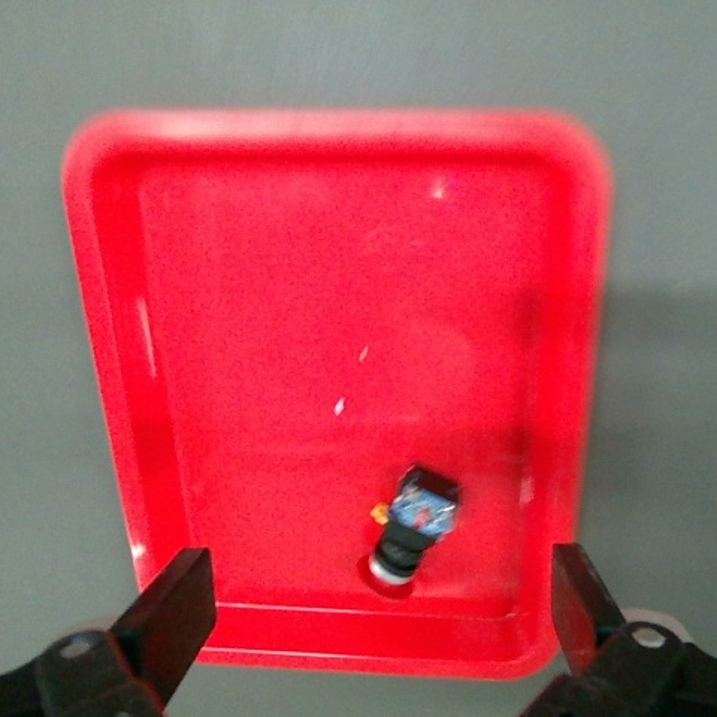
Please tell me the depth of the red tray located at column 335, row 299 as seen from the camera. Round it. 32 centimetres
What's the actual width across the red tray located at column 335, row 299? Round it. 27 centimetres
